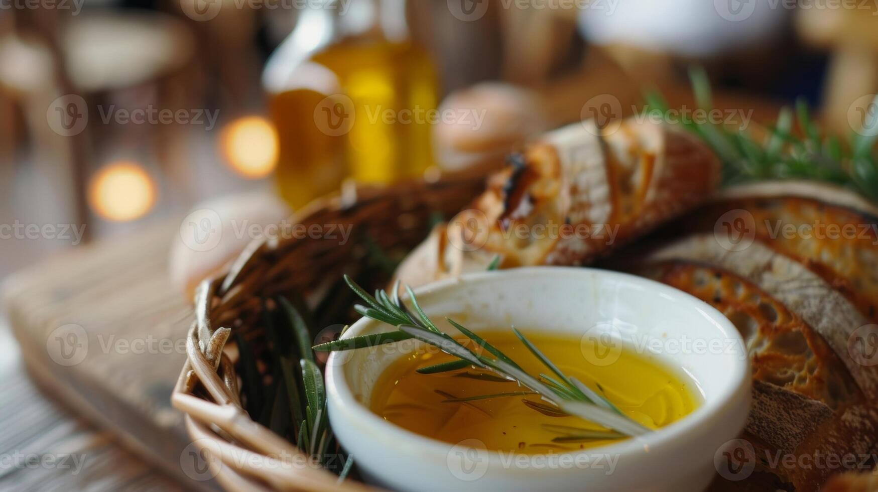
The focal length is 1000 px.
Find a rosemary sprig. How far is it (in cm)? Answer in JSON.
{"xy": [498, 363], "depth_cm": 23.6}
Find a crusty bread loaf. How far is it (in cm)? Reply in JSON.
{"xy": [572, 199], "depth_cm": 29.7}
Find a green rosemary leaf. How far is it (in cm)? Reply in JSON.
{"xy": [362, 342], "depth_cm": 24.2}
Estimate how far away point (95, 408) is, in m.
0.320
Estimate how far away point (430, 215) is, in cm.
37.4
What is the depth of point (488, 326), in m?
0.274
